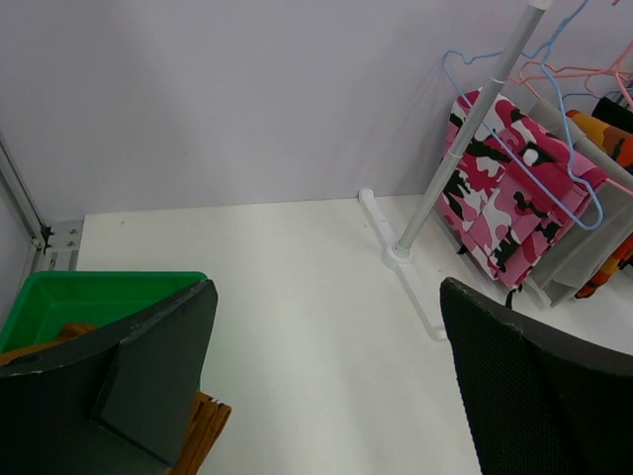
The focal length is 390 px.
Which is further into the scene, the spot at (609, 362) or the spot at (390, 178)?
the spot at (390, 178)
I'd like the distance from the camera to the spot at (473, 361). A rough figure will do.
11cm
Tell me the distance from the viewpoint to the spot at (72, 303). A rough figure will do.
58cm
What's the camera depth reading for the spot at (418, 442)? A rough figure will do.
53cm
